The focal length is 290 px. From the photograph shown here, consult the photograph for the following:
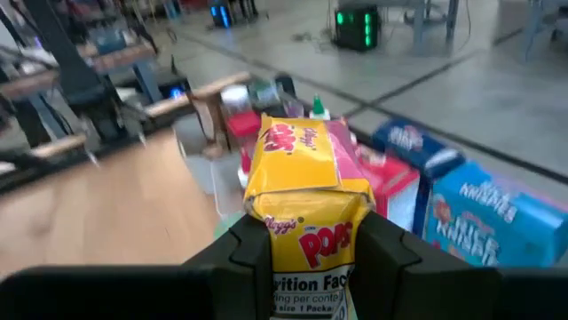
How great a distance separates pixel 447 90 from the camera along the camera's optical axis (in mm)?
2298

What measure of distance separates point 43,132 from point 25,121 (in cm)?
10.6

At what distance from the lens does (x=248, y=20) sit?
5.826 metres

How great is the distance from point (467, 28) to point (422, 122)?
2.195 meters

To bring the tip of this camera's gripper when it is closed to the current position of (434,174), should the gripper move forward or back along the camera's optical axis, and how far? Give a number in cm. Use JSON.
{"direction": "forward", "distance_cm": 11.0}

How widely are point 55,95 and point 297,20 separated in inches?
176.66

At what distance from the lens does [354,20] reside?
3.377m

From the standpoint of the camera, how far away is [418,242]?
0.068 m

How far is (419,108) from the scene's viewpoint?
2.155 m

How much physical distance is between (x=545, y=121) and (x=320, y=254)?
2.338 metres

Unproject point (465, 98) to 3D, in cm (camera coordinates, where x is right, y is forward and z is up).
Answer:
(138.2, 216.0, 45.4)

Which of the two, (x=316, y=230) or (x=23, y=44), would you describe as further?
(x=23, y=44)

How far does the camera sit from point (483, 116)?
1925 millimetres

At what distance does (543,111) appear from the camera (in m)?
1.843

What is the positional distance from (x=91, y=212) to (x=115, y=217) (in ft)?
0.182

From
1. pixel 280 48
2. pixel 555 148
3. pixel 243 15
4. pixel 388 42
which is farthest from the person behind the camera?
pixel 243 15

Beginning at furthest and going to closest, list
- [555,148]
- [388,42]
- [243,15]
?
[243,15] → [388,42] → [555,148]

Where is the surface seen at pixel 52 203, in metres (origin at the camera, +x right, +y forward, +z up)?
(-0.414, 0.513, -0.080)

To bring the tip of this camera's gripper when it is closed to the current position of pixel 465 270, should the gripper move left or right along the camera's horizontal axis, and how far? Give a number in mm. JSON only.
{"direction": "right", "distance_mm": 17}

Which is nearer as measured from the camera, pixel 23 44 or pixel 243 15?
pixel 23 44

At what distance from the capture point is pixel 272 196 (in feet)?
0.266

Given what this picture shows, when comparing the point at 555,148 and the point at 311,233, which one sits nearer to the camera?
the point at 311,233

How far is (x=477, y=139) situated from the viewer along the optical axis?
1.738 m

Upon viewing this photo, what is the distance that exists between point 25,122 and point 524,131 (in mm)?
2978

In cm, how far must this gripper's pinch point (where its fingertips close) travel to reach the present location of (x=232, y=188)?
32.1

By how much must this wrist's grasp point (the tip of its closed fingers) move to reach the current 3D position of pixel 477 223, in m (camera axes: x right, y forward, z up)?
(0.120, 0.082, -0.025)

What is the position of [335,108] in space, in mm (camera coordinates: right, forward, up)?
(438, 2418, 415)
